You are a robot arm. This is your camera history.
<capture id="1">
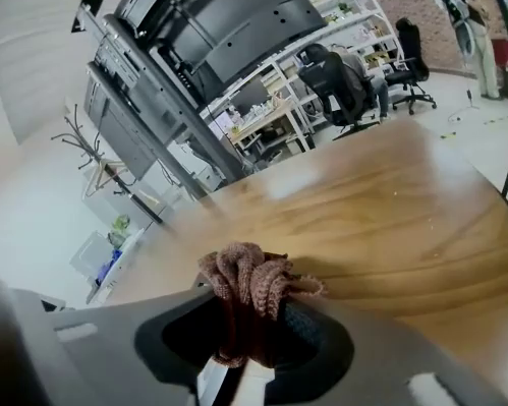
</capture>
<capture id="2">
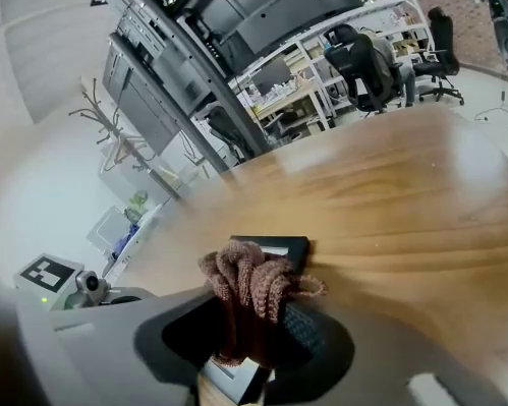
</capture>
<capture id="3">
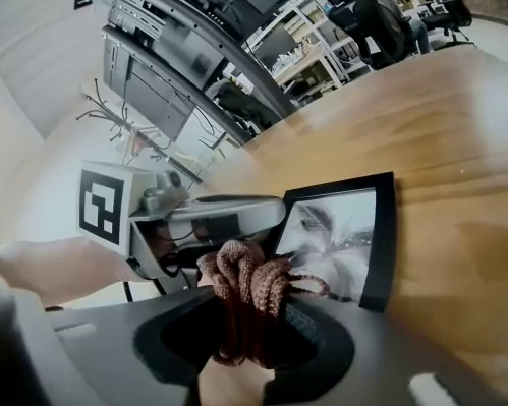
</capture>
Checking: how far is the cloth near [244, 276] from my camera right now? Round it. 9cm
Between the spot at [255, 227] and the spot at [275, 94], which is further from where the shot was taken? the spot at [275, 94]
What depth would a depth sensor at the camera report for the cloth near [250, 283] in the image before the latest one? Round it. 8cm
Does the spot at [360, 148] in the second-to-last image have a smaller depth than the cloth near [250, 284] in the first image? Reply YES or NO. NO
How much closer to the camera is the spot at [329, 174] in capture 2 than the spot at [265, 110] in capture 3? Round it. 100cm
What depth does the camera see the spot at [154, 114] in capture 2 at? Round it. 64cm
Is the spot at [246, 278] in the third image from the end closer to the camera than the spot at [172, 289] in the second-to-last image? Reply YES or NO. YES
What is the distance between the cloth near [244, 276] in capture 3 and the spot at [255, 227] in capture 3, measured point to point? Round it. 5cm
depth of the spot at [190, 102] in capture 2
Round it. 53cm
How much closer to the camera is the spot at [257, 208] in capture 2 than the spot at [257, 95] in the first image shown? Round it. 194cm
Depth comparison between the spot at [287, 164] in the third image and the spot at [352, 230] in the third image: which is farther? the spot at [287, 164] in the third image
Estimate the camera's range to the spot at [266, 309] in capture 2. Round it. 8cm
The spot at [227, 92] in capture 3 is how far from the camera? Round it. 114cm
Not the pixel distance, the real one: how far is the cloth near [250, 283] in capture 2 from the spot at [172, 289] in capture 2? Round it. 23cm
